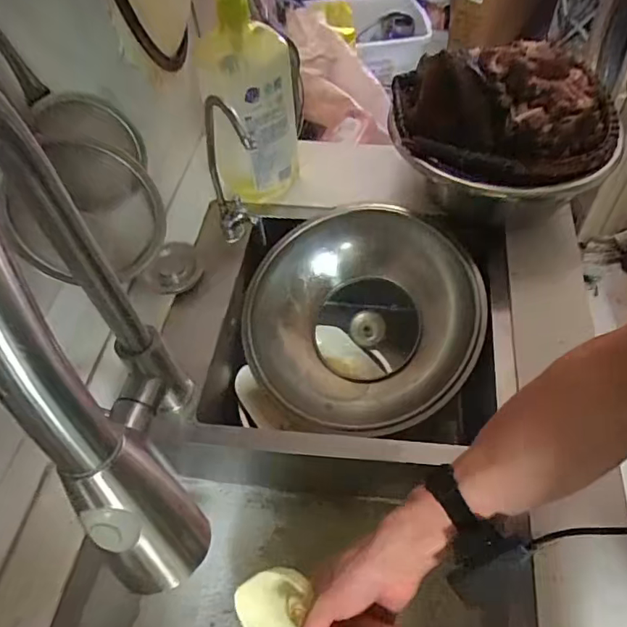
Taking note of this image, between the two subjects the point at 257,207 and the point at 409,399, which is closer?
the point at 409,399

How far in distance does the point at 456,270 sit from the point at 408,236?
0.268 feet

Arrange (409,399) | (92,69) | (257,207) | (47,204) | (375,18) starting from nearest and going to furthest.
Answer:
(47,204), (92,69), (409,399), (257,207), (375,18)

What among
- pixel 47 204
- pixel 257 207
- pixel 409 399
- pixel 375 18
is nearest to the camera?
pixel 47 204

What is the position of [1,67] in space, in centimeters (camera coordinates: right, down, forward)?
(-24.1, -19.0, 45.2)

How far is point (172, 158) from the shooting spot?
75.0 centimetres

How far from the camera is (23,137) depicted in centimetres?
34.3

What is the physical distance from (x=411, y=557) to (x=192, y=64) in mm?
606

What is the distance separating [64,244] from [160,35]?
35.4 cm

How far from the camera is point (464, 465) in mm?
421

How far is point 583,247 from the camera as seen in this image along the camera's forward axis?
158.5 centimetres

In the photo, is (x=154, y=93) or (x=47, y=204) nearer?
(x=47, y=204)

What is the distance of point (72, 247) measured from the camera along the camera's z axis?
416 mm

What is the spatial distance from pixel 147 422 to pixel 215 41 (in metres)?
0.47

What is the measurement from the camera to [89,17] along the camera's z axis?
0.59 meters

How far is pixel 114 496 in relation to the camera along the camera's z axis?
9.38 inches

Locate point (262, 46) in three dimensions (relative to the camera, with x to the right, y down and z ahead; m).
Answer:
(-0.057, -0.325, 0.677)

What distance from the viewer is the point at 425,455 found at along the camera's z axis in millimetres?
527

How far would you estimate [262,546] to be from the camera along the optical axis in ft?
2.03

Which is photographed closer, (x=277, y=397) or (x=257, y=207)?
(x=277, y=397)

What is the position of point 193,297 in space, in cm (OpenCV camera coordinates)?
(-15.3, -1.8, 70.7)

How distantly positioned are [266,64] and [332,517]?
0.58 meters

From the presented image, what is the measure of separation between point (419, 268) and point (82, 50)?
1.495 feet
